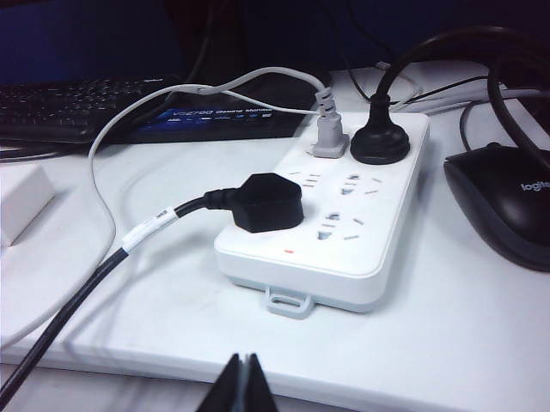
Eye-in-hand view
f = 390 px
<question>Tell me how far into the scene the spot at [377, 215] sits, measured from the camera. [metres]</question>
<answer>0.205 metres</answer>
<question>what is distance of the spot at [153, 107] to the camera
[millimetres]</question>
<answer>419 millimetres</answer>
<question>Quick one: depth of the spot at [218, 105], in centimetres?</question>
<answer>43.6 centimetres</answer>
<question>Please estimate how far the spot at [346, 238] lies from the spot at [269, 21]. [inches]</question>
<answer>16.1 inches</answer>
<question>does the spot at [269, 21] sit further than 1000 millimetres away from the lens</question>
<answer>No</answer>
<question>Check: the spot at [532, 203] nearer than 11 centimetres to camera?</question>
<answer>No</answer>
